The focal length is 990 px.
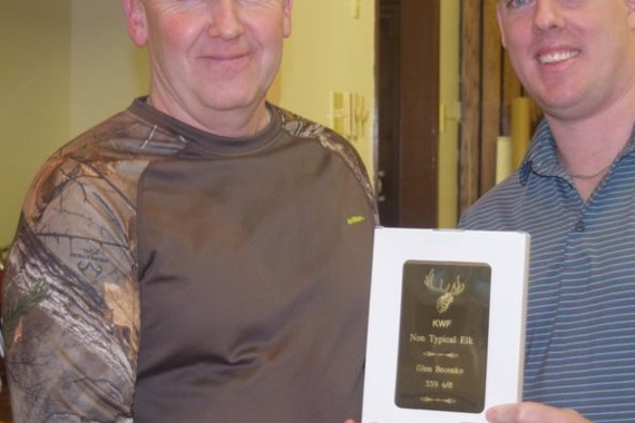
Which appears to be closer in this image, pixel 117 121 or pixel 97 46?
pixel 117 121

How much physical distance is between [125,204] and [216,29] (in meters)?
0.30

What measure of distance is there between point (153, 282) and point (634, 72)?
0.84 meters

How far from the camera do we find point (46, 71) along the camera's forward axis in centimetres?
651

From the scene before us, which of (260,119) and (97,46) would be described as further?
(97,46)

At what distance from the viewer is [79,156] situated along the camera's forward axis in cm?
144

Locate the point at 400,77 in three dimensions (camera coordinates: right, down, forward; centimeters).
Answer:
(50, -81, 594)

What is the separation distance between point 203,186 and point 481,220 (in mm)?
515

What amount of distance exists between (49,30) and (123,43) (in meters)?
0.49

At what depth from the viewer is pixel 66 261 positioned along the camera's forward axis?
4.46 ft

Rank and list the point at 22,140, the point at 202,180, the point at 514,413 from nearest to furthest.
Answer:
the point at 514,413, the point at 202,180, the point at 22,140

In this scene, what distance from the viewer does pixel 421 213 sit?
19.3 ft

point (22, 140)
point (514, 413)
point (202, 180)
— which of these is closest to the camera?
point (514, 413)

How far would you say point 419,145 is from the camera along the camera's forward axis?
585 centimetres

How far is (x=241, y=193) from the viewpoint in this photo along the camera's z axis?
1.54 m

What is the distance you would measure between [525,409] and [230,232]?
1.68 feet

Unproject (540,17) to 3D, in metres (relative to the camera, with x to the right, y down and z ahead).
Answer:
(0.36, -0.31, 1.57)

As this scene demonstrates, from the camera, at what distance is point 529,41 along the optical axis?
5.27 feet

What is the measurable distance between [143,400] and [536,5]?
34.0 inches

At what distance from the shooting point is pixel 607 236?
4.81 ft

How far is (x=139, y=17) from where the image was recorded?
1.62 metres

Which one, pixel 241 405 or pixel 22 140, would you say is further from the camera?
pixel 22 140

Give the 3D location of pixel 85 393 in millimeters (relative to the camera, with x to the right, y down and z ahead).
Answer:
(-301, 236, 1330)
